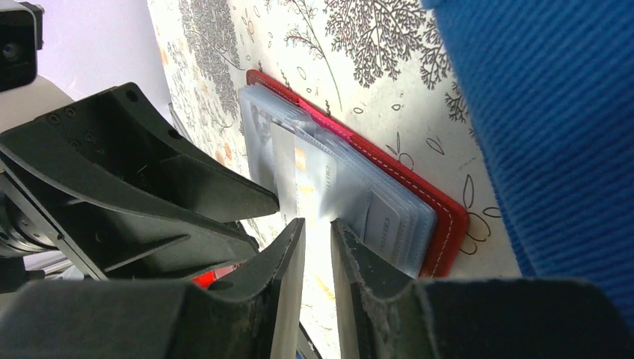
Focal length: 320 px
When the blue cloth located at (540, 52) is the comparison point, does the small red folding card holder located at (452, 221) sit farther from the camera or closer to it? farther
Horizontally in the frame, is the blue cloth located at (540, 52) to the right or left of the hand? right
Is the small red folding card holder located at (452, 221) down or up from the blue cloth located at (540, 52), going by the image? down
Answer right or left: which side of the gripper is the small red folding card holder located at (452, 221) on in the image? right
